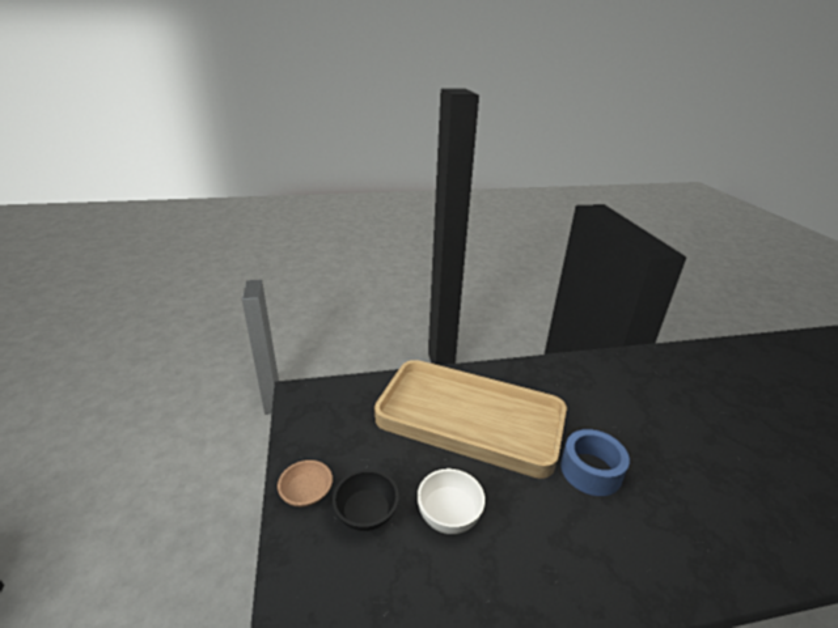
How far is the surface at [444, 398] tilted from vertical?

90°.

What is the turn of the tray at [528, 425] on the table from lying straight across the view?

21°.

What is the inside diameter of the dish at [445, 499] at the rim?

3.8 inches.

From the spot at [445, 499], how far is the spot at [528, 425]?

9.1 inches.

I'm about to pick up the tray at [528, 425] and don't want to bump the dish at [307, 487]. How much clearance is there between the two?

5.3 inches.

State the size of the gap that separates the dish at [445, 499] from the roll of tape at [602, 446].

6.4 inches.

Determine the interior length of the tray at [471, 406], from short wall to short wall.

12.7 inches.

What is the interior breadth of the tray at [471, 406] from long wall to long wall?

6.6 inches.

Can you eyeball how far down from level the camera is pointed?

32°.

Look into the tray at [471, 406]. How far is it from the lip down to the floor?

0.9 inches.

